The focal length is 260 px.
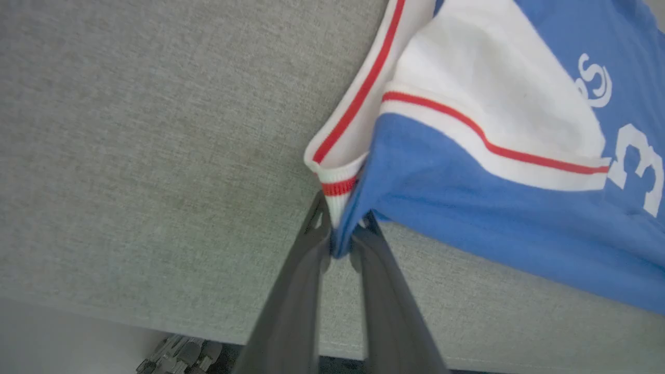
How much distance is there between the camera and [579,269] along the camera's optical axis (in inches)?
6.67

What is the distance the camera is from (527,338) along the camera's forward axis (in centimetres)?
17.6

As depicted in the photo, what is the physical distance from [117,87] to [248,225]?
0.08 metres

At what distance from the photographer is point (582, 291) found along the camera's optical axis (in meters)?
0.18

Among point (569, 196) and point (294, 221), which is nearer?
point (294, 221)

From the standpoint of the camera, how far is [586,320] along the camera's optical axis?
187 millimetres

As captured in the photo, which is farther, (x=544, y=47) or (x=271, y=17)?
(x=544, y=47)

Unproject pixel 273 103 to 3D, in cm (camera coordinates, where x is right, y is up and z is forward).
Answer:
(-2.6, 3.3, 11.3)

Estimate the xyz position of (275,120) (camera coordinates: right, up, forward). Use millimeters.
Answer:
(-25, 26, 113)

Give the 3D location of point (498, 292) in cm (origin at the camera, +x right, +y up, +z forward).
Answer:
(10.6, -7.3, 15.7)

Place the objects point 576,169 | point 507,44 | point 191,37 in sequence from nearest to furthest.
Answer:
point 191,37
point 507,44
point 576,169

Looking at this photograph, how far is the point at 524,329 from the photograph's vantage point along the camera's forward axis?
0.566 feet

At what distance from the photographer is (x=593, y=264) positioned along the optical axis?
0.17 m

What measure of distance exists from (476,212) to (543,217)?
0.05 metres

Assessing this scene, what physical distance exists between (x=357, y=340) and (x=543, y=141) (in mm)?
158

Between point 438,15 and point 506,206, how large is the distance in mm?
111

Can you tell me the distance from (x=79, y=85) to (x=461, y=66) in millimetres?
171

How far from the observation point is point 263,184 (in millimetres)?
115

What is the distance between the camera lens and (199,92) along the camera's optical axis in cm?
10.5

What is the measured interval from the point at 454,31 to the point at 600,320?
256 millimetres

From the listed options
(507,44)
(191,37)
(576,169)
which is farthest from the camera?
(576,169)

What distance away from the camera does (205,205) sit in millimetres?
110

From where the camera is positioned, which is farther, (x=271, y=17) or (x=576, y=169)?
(x=576, y=169)
